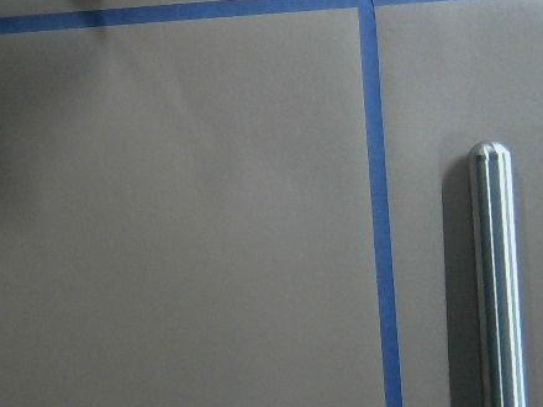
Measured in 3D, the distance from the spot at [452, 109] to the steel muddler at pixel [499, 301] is 11.4 cm.
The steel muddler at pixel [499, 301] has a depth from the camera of 32.7 cm.
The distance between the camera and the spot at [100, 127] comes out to 33.4 cm.
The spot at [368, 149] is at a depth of 33.8 cm.
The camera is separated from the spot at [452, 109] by 33.9 cm.
